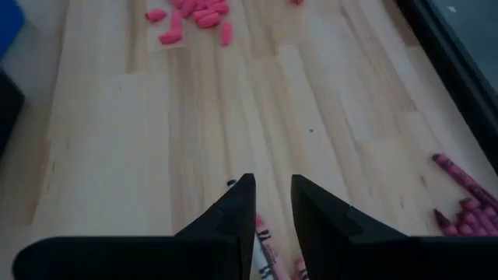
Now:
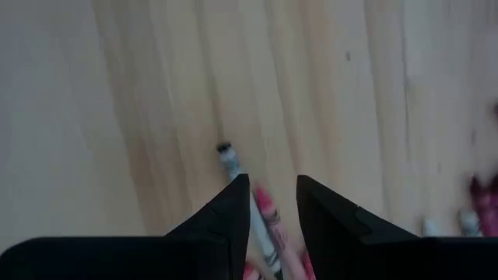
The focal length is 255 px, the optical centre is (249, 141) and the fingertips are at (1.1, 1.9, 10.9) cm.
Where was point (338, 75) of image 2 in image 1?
[305, 140]
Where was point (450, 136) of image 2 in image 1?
[401, 178]
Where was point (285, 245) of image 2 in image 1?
[276, 259]
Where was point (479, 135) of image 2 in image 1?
[427, 177]
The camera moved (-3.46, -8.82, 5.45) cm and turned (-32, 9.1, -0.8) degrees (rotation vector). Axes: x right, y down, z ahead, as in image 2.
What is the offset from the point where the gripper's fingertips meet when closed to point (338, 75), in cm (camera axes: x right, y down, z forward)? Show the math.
Match in image 1: (305, 140)
Lens distortion: small
Corrected for the turn = (305, 140) rotated by (32, -9.1, 0.8) degrees = (270, -17)
Shift in y = -17 − 75 = -92 px
Pixels from centre = -17 − 141 = -158 px
Depth = (focal length × move down − pixels from centre × move ahead) / shift = (255 × (-8.82) − (-158) × 5.45) / (-92) = (-2249.1 − (-861.1)) / (-92) = -1388 / (-92) = 15.1 cm
Right of the camera = (x − centre x) × depth / focal length = (338 − 249) × 15.1 / 255 = 5.3 cm
Down from the camera = (y − centre y) × depth / focal length = (75 − 141) × 15.1 / 255 = -3.9 cm
Offset = (right, down, depth) − fingertips = (5.3, -3.9, 15.1) − (1.1, 1.9, 10.9) = (4.2, -5.8, 4.2) cm
Between the fingers? no
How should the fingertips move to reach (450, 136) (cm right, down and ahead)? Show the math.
Match in image 1: (401, 178)
Lens distortion: small
Corrected for the turn = (401, 178) rotated by (32, -9.1, 0.8) degrees = (359, 33)
Shift in y = 33 − 136 = -103 px
Pixels from centre = 33 − 141 = -108 px
Depth = (focal length × move down − pixels from centre × move ahead) / shift = (255 × (-8.82) − (-108) × 5.45) / (-103) = (-2249.1 − (-588.6)) / (-103) = -1660.5 / (-103) = 16.1 cm
Right of the camera ≈ 12.9 cm
Down from the camera ≈ -0.3 cm
Offset = (right, down, depth) − fingertips = (12.9, -0.3, 16.1) − (1.1, 1.9, 10.9) = (11.8, -2.2, 5.2) cm
Between the fingers? no
